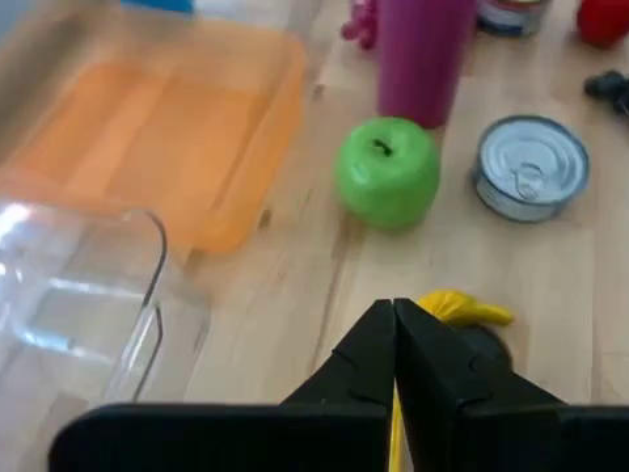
The glossy green apple at pixel [387, 163] is roughly 7.2cm across.
Measured from the camera, the closer of the red strawberry at pixel [611, 19] and the glossy green apple at pixel [387, 163] is the glossy green apple.
The camera is separated from the purple bottle at pixel [425, 26] by 30.7cm.
